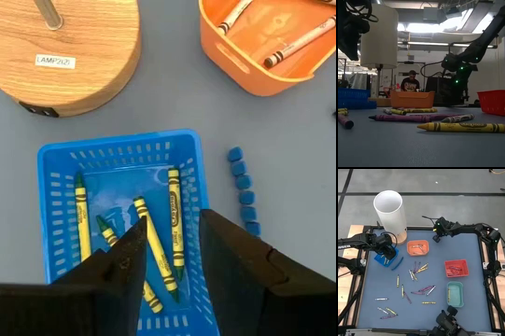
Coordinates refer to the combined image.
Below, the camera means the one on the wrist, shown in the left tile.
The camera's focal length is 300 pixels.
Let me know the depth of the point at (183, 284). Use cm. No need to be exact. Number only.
25
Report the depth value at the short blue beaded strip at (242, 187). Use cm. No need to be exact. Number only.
26
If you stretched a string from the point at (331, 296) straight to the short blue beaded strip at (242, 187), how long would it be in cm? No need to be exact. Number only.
22
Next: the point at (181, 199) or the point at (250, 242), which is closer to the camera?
point at (250, 242)
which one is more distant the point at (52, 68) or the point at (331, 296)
point at (52, 68)
